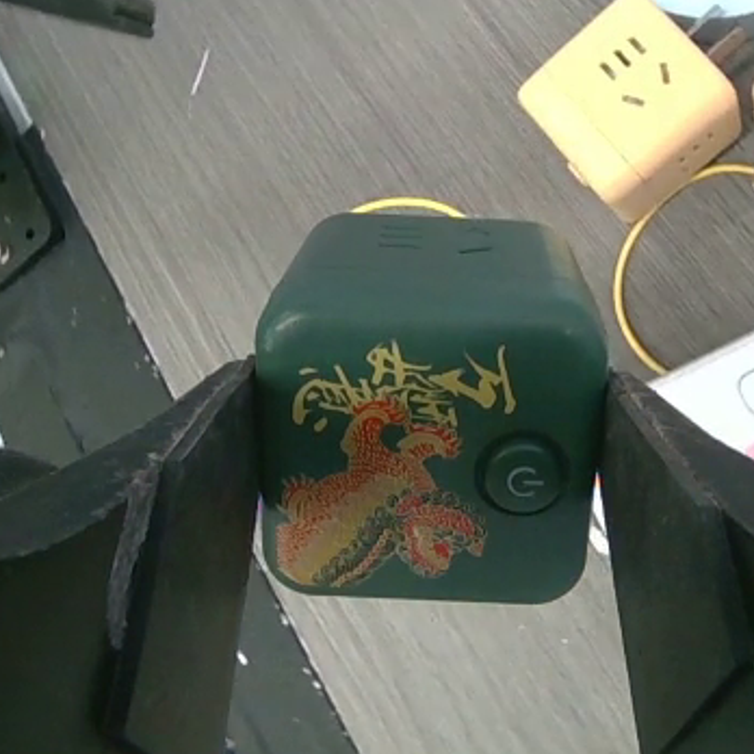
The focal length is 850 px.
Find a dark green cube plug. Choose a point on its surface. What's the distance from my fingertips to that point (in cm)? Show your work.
Where the fingertips would meet: pixel (435, 385), depth ≈ 14.9 cm
Dark green cube plug: pixel (432, 349), depth ≈ 13.1 cm
Forward = object depth − fingertip depth = 13.1 − 14.9 = -1.8 cm
Right of the fingertips ≈ 0.0 cm
Down from the fingertips ≈ -0.8 cm
Straight-line distance = √(forward² + right² + down²) = √((-1.8)² + 0.0² + (-0.8)²) = 2.0 cm
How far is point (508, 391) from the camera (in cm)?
13.3
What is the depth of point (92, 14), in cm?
14.6
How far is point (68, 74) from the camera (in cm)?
45.9
